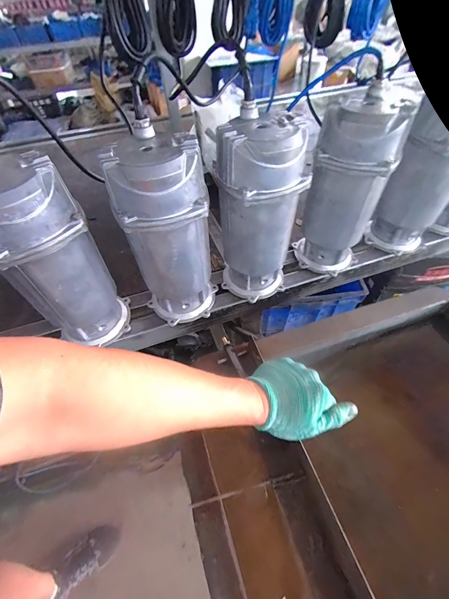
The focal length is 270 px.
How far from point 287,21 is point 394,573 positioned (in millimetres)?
976

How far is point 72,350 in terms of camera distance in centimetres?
21.8

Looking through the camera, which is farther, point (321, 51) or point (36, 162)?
point (321, 51)

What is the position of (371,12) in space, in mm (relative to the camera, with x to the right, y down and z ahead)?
(304, -593, 566)

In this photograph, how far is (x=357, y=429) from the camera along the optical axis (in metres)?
0.512

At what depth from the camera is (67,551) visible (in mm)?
885

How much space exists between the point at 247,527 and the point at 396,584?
0.213 metres

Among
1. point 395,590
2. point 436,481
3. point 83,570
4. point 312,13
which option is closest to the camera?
point 395,590

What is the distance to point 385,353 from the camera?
1.817ft

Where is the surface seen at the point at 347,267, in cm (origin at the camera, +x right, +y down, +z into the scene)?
(26.6, -7.1, 59.3)

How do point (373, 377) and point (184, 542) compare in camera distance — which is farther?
point (184, 542)

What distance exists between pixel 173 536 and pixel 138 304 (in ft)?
2.940

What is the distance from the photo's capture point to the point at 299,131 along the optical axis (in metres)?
0.353

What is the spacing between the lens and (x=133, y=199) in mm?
328

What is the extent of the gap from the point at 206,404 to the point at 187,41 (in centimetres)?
66.6

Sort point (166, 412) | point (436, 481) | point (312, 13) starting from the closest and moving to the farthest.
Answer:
point (166, 412) → point (436, 481) → point (312, 13)

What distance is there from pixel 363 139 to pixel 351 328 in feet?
1.017

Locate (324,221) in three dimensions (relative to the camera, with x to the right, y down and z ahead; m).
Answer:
(0.183, -0.143, 0.502)

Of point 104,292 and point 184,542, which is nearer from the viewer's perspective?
point 104,292

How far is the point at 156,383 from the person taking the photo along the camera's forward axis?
0.840 feet

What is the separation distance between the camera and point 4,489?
0.999 meters

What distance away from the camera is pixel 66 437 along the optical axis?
0.723 ft

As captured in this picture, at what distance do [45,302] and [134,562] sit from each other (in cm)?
102.4
